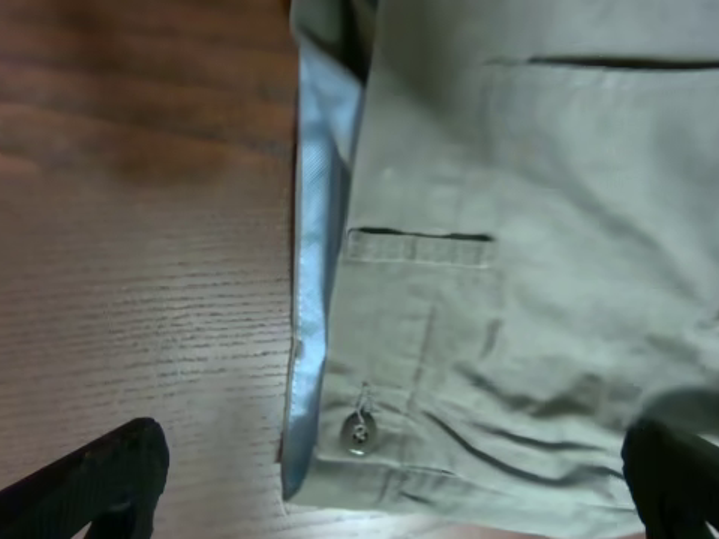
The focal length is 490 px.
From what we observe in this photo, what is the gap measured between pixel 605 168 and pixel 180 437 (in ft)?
0.693

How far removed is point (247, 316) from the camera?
0.193 meters

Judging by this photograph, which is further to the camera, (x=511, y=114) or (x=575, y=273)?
(x=575, y=273)

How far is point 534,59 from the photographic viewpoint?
7.33 inches

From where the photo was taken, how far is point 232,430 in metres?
0.206

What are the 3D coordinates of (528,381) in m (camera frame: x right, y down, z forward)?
(0.081, 0.053, 0.226)

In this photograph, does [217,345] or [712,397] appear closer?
[217,345]

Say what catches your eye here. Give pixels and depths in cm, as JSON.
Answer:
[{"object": "waistband", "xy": [316, 270], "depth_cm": 19.3}, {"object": "button", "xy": [357, 436], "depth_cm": 22.0}, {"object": "welt pocket", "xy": [423, 241], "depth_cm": 19.8}]

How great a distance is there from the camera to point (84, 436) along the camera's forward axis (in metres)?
0.194

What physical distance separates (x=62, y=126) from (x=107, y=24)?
0.035 m

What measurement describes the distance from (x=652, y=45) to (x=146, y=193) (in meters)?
0.208

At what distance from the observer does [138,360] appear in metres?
0.190

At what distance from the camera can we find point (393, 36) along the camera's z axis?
173 millimetres

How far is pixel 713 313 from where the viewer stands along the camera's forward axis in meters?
0.230

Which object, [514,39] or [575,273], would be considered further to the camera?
[575,273]

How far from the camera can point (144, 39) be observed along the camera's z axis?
16.0 centimetres

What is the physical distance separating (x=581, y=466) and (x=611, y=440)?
0.021 meters

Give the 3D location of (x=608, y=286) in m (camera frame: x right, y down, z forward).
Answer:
(0.118, 0.008, 0.220)
